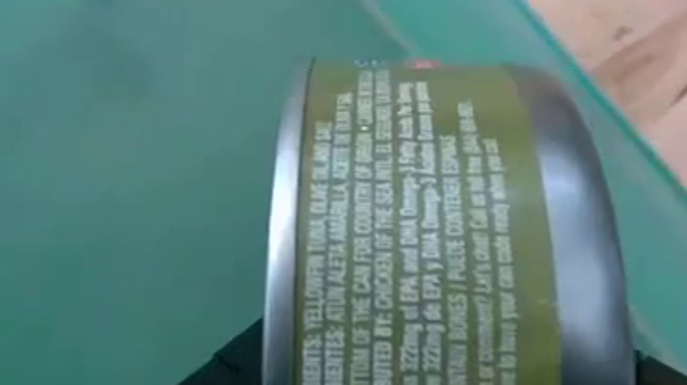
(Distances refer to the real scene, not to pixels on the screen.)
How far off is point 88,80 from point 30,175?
31 millimetres

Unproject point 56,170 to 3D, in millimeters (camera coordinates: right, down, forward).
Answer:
(-79, -6, 167)

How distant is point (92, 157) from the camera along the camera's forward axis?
166 millimetres

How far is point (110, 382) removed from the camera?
0.17 metres

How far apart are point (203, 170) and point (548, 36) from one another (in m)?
0.10

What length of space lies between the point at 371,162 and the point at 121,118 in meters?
0.12

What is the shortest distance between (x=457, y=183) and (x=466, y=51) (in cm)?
10.9

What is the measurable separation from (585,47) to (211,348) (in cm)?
12.9

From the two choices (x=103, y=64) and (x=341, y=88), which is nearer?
(x=341, y=88)

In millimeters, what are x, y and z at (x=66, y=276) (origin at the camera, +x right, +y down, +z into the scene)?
(-76, 23, 167)

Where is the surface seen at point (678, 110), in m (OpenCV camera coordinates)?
(0.089, -0.022, 0.157)

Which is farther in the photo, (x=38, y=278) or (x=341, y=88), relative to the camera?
(x=38, y=278)

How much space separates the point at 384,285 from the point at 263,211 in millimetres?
113

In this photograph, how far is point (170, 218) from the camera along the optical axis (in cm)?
16.5

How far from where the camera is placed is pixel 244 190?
0.16 meters

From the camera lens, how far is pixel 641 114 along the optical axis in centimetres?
15.8

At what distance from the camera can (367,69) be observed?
7.5 centimetres

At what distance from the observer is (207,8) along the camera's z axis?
0.537 ft

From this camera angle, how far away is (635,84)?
6.21 inches

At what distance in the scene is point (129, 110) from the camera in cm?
16.5
